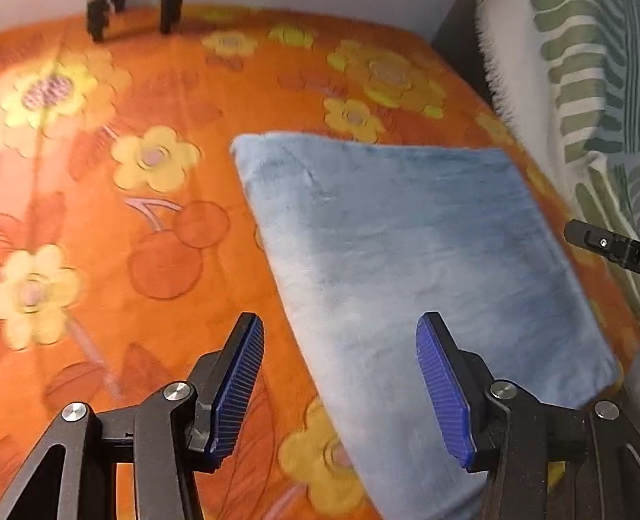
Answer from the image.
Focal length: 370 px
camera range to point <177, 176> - 247 mm.
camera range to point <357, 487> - 178 mm.
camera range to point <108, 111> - 256 mm.
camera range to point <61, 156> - 221 mm.
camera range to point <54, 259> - 186 mm.
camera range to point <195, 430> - 69 mm.
